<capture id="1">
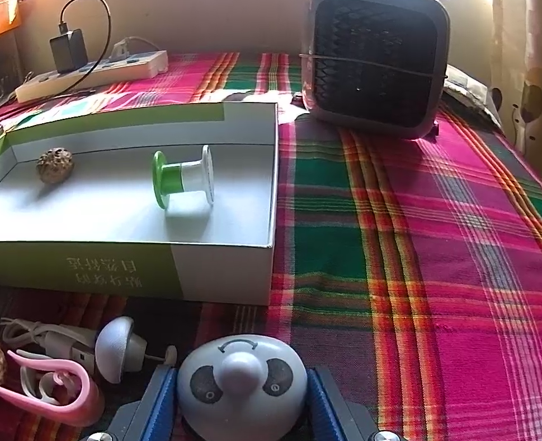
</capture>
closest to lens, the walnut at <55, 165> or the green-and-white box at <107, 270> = The green-and-white box
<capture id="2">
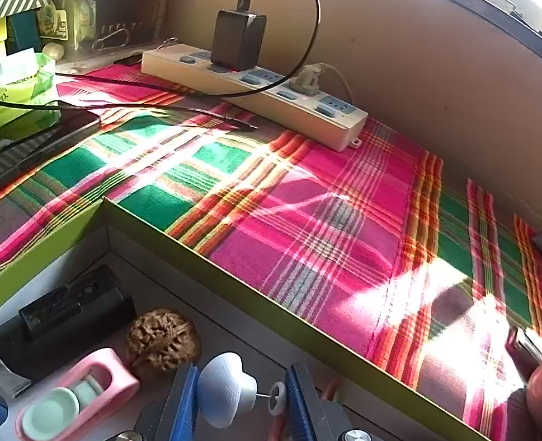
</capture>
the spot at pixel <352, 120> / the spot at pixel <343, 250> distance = 15.5 centimetres
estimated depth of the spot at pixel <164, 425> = 7.3 centimetres
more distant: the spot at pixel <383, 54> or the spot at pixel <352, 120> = The spot at pixel <383, 54>
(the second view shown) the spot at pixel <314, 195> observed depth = 24.0 centimetres
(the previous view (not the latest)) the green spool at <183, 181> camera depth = 18.4 centimetres
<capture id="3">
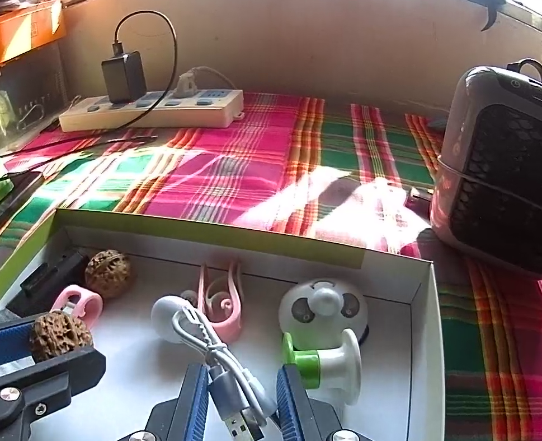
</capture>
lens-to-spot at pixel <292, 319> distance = 16.0 centimetres
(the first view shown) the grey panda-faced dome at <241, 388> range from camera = 9.6 centimetres
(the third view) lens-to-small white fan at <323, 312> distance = 15.8 centimetres
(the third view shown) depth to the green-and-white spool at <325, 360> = 13.2 centimetres
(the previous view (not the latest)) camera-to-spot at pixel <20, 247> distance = 15.3 centimetres
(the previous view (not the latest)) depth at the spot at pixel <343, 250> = 21.1 centimetres
